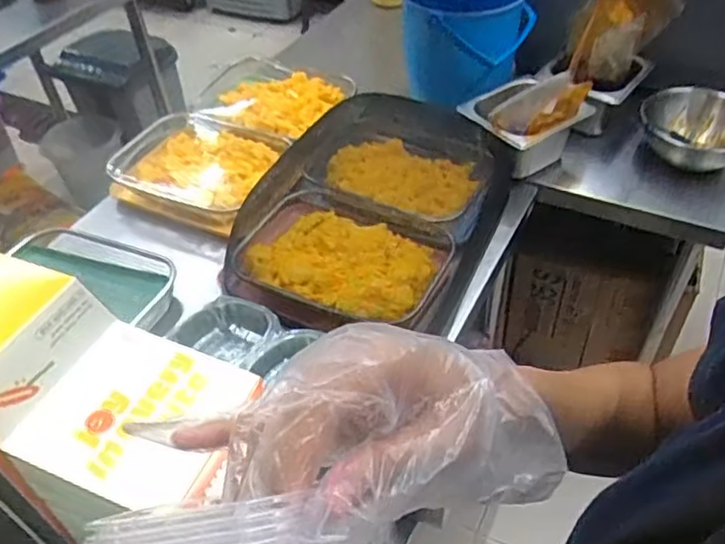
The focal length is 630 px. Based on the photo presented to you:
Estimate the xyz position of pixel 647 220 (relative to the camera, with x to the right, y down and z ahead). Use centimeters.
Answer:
(48.7, -8.9, 107.0)

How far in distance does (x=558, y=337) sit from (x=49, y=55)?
66.18 inches

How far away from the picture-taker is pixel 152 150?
1131 mm

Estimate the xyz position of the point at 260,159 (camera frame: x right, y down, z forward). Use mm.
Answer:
(-172, -190, 1082)

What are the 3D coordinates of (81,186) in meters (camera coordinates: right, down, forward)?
(-0.894, -0.271, 2.059)

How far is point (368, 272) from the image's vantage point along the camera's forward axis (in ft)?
2.84

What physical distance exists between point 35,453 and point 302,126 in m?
0.85

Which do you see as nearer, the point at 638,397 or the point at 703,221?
the point at 638,397

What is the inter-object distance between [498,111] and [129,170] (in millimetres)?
607

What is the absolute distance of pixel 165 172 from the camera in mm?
1041

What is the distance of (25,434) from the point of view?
372 millimetres

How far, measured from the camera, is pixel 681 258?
3.662ft

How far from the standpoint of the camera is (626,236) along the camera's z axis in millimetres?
1111

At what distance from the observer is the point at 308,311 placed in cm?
85.4

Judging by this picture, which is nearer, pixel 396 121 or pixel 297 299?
pixel 297 299

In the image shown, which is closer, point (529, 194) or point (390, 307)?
point (390, 307)

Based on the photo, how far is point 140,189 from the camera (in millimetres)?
1035

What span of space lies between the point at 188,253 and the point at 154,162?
0.18 m

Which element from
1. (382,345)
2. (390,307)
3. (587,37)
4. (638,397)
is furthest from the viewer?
(587,37)

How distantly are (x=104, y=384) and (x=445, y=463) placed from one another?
255 millimetres

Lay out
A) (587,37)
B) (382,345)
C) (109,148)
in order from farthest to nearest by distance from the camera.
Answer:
(109,148), (587,37), (382,345)

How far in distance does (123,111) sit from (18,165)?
0.51m

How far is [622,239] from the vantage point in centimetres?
111.8
